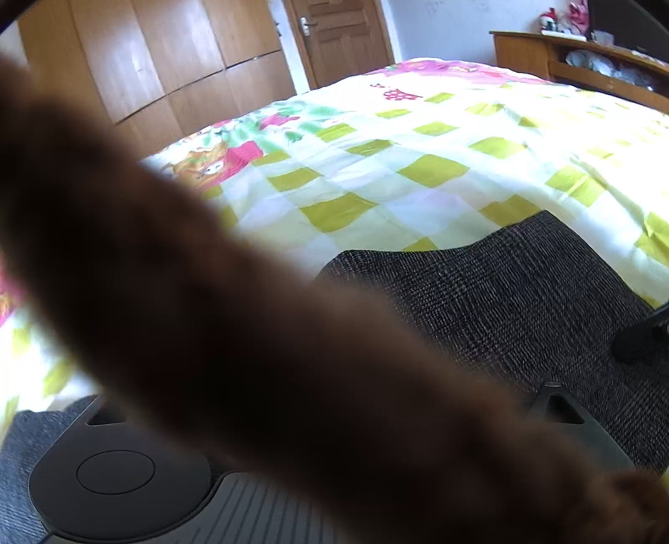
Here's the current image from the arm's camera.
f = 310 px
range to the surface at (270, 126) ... 23.0 inches.
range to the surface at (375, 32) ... 84.5 inches.
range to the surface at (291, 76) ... 70.2 inches.
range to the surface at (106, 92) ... 50.4 inches.
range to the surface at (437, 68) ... 31.6 inches.
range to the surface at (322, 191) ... 12.0 inches.
